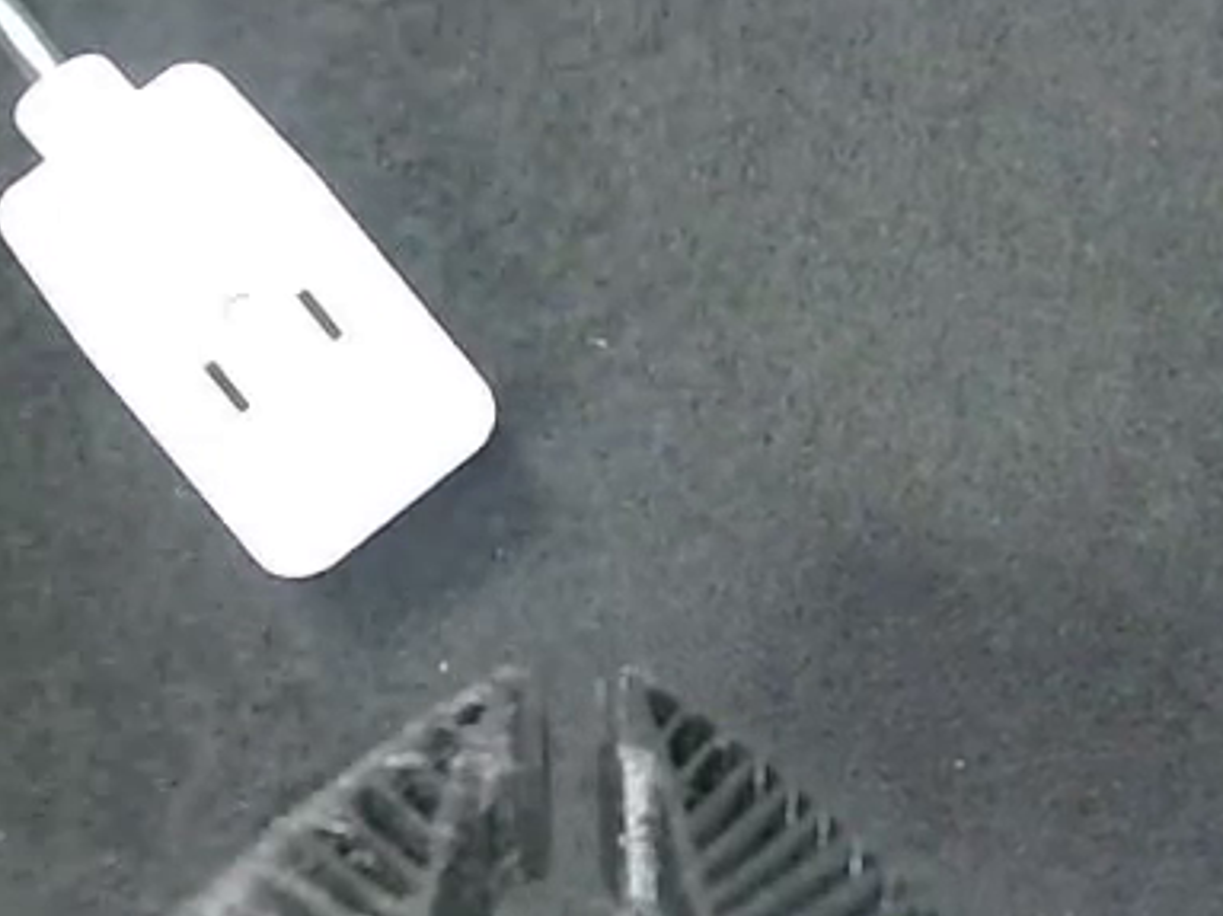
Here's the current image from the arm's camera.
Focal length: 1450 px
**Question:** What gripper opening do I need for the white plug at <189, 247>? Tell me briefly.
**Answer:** I'd estimate 3.0 centimetres.

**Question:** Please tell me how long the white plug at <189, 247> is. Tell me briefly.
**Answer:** 5.8 centimetres.

